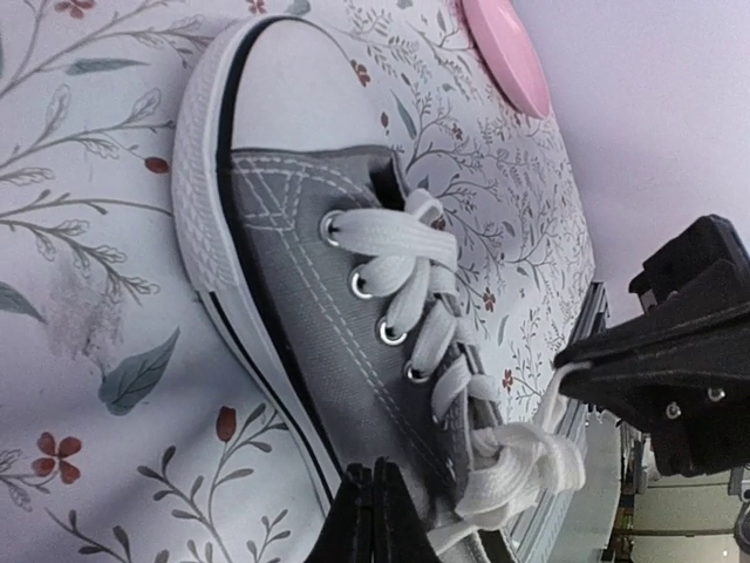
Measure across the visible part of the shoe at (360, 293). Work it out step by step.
True size ≈ 7.3 cm
Edge pixels: (249, 371), (447, 233)
Size in the image = sqrt((447 - 249)^2 + (371 - 233)^2) = 241 px
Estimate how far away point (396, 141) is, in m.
0.212
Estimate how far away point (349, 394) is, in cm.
10.3
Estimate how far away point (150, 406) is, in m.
0.098
